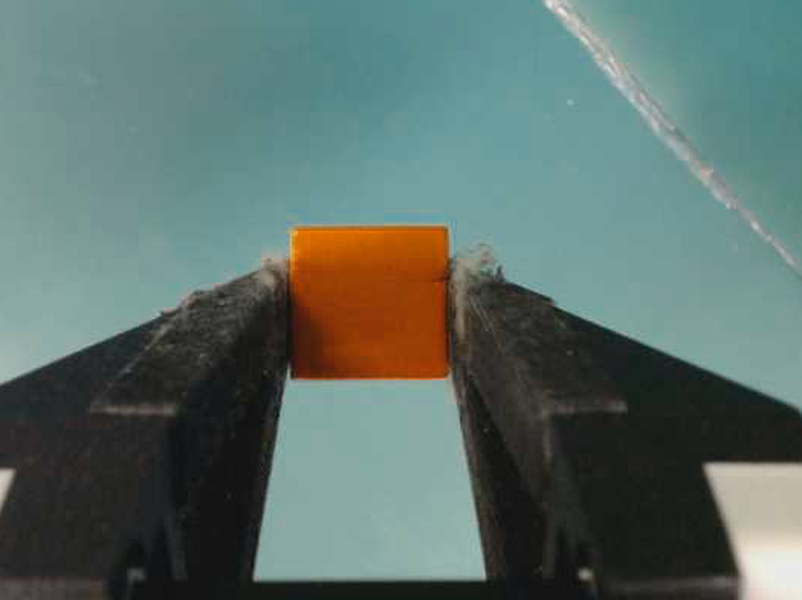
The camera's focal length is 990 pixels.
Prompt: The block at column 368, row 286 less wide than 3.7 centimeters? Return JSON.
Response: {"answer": true}

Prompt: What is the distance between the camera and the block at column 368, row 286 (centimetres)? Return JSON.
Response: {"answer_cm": 13.9}

